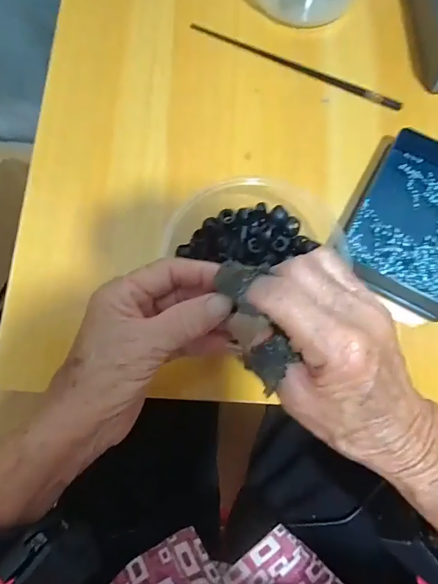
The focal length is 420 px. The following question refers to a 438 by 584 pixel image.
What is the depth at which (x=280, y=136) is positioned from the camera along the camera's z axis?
426mm

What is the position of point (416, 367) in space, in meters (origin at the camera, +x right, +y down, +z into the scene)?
(0.166, 0.064, 0.366)

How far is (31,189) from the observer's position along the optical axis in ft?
1.287

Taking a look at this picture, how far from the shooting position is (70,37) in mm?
455

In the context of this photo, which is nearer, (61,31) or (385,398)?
(385,398)

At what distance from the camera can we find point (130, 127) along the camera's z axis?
423 millimetres

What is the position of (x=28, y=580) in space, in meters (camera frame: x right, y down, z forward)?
(-0.108, 0.164, 0.231)

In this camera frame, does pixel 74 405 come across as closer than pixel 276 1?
Yes

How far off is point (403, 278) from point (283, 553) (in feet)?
0.835

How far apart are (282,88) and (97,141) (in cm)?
19.8

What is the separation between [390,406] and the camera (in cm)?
22.1

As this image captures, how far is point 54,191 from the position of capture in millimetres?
394

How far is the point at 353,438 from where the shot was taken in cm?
22.4

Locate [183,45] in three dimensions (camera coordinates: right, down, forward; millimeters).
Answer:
(-40, -266, 458)

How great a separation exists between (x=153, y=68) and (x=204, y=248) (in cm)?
22.8

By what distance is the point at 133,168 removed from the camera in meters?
0.412

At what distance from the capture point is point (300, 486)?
41.5cm

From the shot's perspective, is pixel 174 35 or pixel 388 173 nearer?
pixel 388 173

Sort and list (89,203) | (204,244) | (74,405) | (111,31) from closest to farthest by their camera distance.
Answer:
(74,405) → (204,244) → (89,203) → (111,31)

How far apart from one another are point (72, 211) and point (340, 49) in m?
0.330

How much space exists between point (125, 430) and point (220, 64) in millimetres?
387

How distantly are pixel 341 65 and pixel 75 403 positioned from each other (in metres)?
0.430

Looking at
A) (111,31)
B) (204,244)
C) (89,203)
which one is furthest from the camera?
(111,31)
